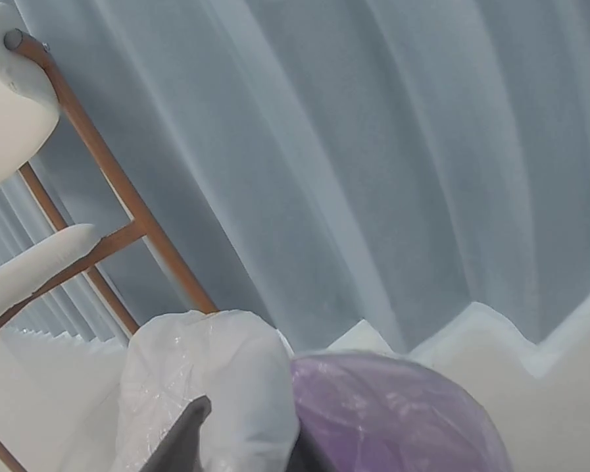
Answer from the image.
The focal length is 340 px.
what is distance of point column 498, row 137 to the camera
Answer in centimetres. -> roughly 35.3 centimetres
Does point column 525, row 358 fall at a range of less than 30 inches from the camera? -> yes
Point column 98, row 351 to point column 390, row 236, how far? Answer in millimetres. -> roughly 1062 millimetres
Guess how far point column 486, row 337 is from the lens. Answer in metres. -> roughly 0.506 metres
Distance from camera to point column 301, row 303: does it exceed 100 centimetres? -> no
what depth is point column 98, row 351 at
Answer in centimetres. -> roughly 102.4 centimetres
